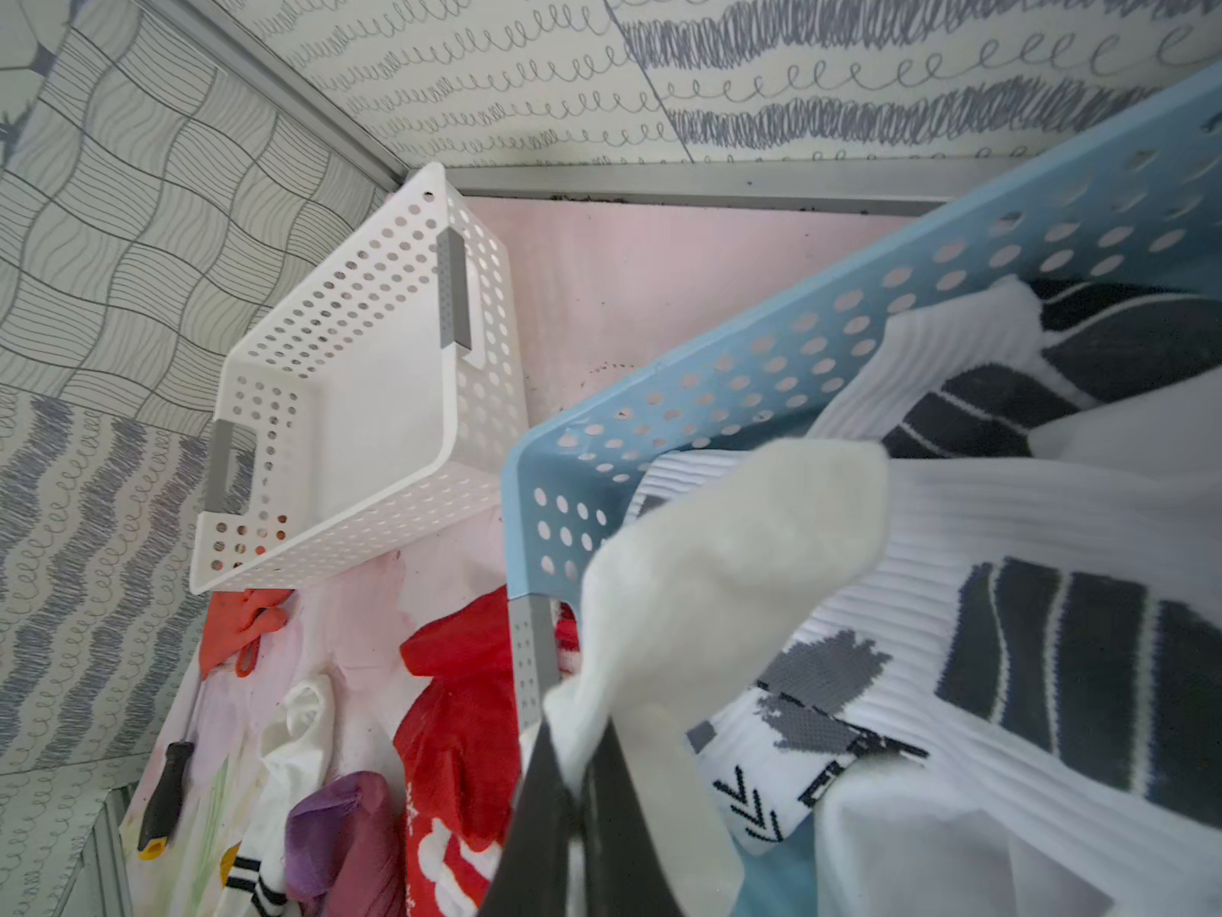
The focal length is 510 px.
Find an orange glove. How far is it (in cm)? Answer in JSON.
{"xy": [245, 616], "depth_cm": 46.1}
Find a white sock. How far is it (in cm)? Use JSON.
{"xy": [295, 743], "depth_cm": 35.6}
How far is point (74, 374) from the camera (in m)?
0.454
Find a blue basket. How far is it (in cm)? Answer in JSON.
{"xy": [1171, 202], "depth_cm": 15.2}
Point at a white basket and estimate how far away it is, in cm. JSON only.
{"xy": [383, 409], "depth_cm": 44.3}
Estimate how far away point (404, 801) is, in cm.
32.0
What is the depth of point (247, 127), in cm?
49.2
